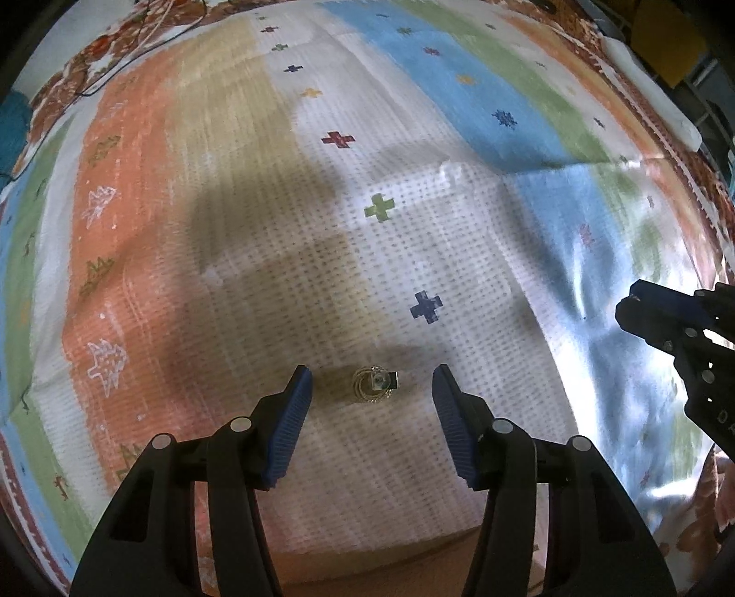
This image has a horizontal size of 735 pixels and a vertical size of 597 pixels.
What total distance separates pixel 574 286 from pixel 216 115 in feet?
0.911

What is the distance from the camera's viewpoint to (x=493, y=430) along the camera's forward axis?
7.4cm

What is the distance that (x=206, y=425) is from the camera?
114 millimetres

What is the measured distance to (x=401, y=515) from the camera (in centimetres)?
11.3

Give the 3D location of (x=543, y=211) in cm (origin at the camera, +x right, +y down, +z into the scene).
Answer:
(10.9, -5.9, 14.9)

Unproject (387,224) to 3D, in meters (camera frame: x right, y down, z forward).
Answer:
(0.007, -0.040, 0.140)

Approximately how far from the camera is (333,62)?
173 millimetres

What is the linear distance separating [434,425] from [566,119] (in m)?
0.309

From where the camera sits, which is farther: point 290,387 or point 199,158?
point 199,158

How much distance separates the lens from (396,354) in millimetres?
129

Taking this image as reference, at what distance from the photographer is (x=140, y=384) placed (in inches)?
4.41

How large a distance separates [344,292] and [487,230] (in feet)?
0.281

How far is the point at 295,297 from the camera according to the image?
5.15 inches

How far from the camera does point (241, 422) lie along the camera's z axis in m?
0.076

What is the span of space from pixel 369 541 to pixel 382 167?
20.3 centimetres

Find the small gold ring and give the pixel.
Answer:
(375, 391)

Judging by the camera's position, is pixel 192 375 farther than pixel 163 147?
No

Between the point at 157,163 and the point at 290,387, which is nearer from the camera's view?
the point at 290,387
